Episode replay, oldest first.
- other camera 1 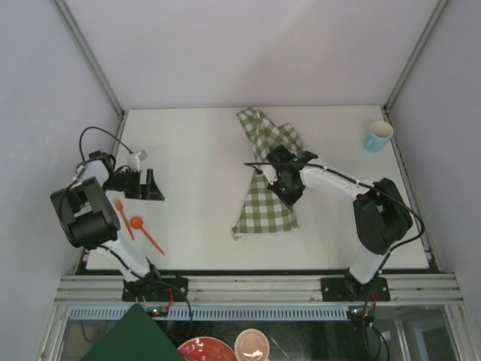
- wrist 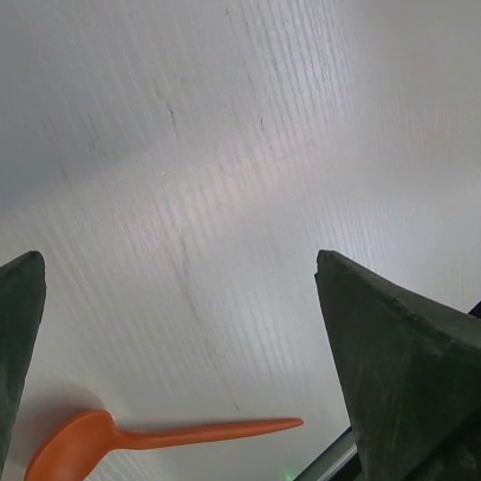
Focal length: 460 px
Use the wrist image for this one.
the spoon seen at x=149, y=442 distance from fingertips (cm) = 12
